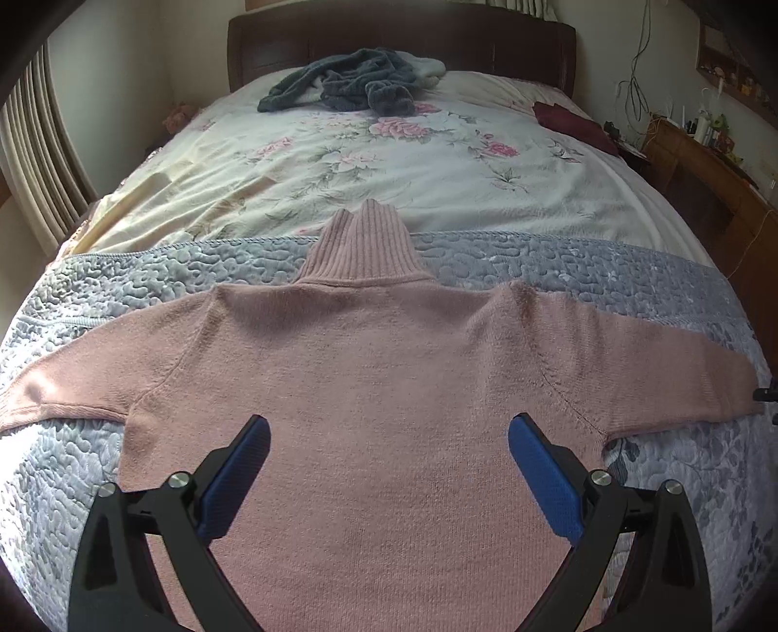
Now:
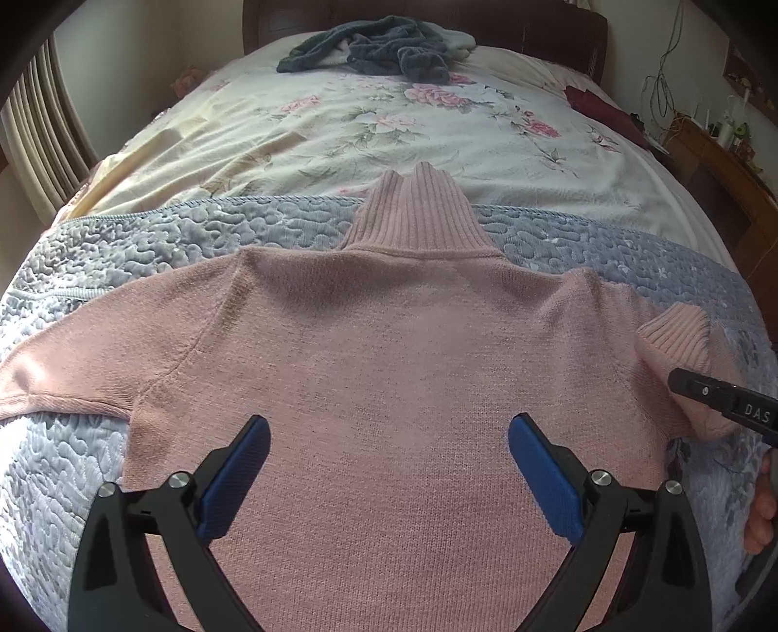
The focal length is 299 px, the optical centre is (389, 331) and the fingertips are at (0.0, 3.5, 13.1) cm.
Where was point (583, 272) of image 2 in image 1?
[510, 285]
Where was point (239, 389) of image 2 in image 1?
[210, 397]
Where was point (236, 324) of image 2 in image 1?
[210, 347]
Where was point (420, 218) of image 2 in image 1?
[361, 251]
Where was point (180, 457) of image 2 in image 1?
[163, 450]
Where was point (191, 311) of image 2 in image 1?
[176, 337]
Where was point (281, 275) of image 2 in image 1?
[245, 307]
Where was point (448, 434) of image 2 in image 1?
[369, 433]
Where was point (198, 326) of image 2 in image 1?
[181, 349]
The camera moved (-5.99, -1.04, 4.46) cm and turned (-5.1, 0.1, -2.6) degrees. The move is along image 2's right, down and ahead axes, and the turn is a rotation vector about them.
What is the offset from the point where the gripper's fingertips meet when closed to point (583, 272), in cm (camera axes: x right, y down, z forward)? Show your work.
Match in image 1: (510, 285)
Lens distortion: too large to triangulate
Depth ≈ 24.4 cm
Right of the camera ≈ 19.1 cm
Down from the camera ≈ -5.7 cm
Offset = (right, down, depth) - fingertips = (19.1, -5.7, 24.4) - (0.0, 3.5, 13.1) = (19.1, -9.2, 11.3) cm
Is that point where the fingertips would close? no
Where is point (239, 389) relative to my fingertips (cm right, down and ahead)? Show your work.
Match in image 1: (210, 397)
Lens distortion: too large to triangulate
Depth ≈ 20.5 cm
Right of the camera ≈ -11.4 cm
Down from the camera ≈ 4.4 cm
Offset = (right, down, depth) - fingertips = (-11.4, 4.4, 20.5) - (0.0, 3.5, 13.1) = (-11.4, 0.9, 7.4) cm
Is that point where the fingertips would close? no
